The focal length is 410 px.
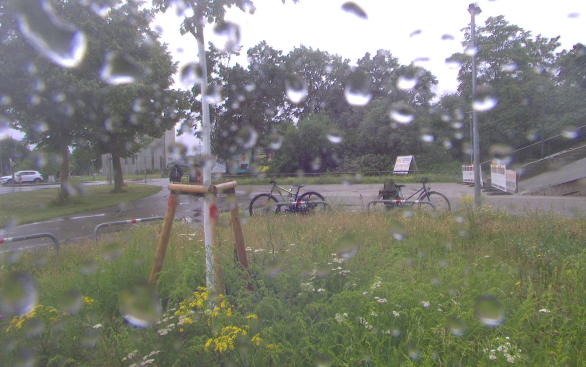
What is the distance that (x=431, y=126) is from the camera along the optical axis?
40.0 metres

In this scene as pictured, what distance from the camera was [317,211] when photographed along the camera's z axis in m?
9.37

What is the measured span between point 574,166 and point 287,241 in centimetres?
1255

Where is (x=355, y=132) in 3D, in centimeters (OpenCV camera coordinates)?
(707, -552, 4588)

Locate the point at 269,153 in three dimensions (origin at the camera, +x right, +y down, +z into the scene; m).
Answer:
(-2.66, -3.32, 47.34)

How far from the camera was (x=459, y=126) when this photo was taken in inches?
1658

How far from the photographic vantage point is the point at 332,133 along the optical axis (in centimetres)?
4738

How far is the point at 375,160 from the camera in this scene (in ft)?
131

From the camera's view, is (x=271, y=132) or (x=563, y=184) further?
(x=271, y=132)

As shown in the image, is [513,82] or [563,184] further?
[513,82]

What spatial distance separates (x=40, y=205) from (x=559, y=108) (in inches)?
1526

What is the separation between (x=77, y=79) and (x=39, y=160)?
2272 inches

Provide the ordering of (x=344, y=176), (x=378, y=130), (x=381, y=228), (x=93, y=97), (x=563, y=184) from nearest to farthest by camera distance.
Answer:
1. (x=381, y=228)
2. (x=563, y=184)
3. (x=93, y=97)
4. (x=344, y=176)
5. (x=378, y=130)

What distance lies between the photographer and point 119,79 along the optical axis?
57.2 feet

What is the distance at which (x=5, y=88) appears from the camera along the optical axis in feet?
50.7

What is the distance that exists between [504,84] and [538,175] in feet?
83.7

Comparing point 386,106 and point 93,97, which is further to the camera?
point 386,106

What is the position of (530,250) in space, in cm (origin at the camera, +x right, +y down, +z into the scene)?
(256, 69, 433)

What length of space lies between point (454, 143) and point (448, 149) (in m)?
9.80

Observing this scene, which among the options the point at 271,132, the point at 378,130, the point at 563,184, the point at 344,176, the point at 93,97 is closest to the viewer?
the point at 563,184

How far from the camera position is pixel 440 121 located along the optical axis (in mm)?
41857

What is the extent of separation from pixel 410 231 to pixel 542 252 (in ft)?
7.34

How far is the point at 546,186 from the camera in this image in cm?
1441
